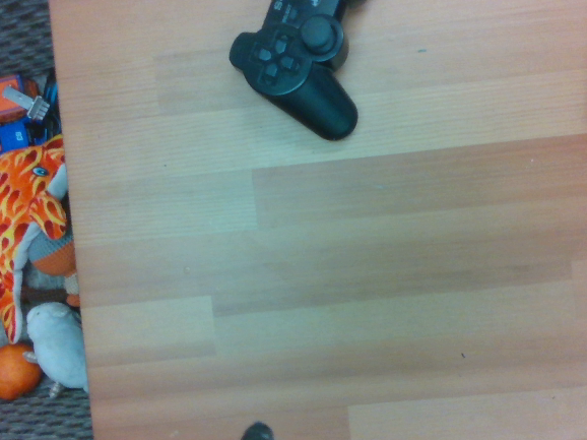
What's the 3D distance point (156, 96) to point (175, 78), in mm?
18 mm
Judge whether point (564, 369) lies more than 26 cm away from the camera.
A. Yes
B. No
A.
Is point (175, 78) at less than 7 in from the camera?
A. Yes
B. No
B.
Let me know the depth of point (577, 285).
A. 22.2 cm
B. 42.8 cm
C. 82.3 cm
B.
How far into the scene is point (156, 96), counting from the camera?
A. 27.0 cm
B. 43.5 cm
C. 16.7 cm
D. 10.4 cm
B.
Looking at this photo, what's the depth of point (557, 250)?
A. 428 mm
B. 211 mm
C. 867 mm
A.
